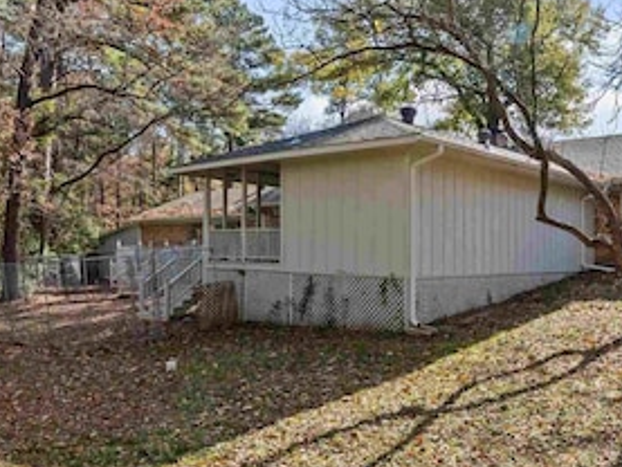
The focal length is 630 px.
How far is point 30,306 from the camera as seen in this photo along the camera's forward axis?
15.6m

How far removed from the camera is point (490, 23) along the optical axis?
1191 centimetres

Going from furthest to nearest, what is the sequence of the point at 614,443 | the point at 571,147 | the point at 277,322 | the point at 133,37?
the point at 571,147 → the point at 133,37 → the point at 277,322 → the point at 614,443

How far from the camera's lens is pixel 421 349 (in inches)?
352

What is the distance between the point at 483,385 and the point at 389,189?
159 inches

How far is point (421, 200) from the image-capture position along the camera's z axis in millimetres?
10081

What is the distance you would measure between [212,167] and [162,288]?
108 inches

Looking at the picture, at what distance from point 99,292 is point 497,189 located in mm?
13121

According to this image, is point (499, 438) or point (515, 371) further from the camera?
point (515, 371)

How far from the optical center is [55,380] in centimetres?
884

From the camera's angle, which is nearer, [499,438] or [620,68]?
[499,438]

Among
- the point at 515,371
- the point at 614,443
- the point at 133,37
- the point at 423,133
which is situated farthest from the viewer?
the point at 133,37

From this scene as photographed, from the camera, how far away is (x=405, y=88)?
19.3 m

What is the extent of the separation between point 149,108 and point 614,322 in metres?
12.9

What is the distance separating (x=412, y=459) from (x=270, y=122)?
2518cm

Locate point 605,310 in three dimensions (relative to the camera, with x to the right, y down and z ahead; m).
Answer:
(4.89, 1.29, 10.29)

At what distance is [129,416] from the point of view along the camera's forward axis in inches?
274

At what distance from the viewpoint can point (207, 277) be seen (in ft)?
43.1

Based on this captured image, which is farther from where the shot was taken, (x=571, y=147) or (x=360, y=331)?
(x=571, y=147)

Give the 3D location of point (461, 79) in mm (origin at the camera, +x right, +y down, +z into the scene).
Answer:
(4276, -4320, 17902)

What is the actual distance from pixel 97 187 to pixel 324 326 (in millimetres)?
20260

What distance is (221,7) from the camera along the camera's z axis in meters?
18.7

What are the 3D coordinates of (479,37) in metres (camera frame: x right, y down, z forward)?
(2.93, -3.38, 10.98)
